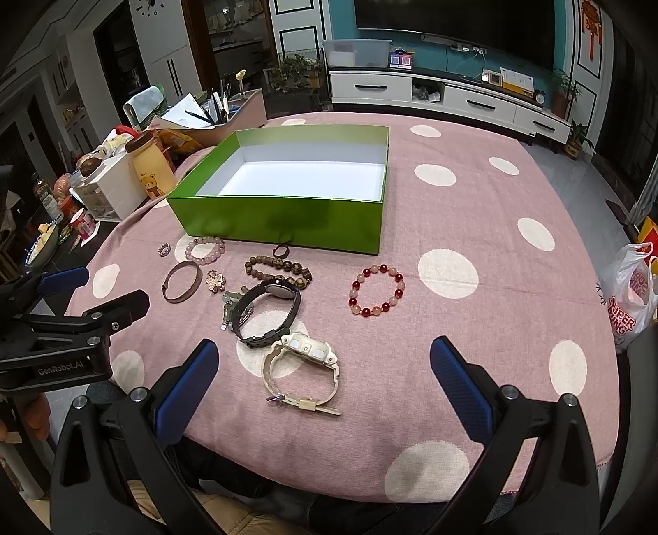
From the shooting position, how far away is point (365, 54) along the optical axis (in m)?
1.303

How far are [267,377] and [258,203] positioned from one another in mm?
172

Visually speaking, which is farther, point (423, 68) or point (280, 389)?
point (423, 68)

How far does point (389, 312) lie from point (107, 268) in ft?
1.476

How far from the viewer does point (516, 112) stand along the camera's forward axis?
1218mm

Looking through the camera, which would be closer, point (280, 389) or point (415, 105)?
point (280, 389)

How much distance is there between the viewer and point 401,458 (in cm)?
15.3

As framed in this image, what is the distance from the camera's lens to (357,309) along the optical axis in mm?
238

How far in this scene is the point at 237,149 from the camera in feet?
1.363

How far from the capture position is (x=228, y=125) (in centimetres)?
47.6

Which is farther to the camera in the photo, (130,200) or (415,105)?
(415,105)

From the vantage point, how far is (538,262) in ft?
0.815

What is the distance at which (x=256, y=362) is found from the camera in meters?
0.218

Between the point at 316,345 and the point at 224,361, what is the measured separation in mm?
103

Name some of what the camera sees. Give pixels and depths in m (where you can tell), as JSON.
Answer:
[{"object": "empty green box", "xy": [283, 222], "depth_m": 0.272}, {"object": "cream watch", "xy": [302, 368], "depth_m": 0.211}, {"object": "red bead bracelet", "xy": [376, 290]}, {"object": "black watch", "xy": [267, 312], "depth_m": 0.249}, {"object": "cloth", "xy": [493, 230], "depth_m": 0.288}, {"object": "plastic bag", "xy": [629, 296]}]

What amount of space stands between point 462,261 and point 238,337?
0.254 meters

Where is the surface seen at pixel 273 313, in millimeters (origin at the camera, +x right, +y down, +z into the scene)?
(-52, 46, 249)

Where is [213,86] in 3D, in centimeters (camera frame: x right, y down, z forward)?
(-121.4, -195.8, 202.8)
